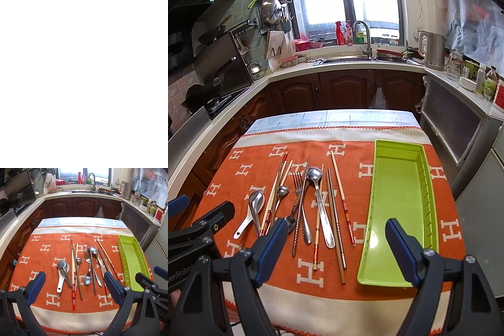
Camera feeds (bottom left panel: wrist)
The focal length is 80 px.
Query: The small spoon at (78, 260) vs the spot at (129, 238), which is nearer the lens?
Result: The small spoon at (78, 260).
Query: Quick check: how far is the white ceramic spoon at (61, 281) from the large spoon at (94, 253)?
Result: 0.178 metres.
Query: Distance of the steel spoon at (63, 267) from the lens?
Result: 0.273 metres.
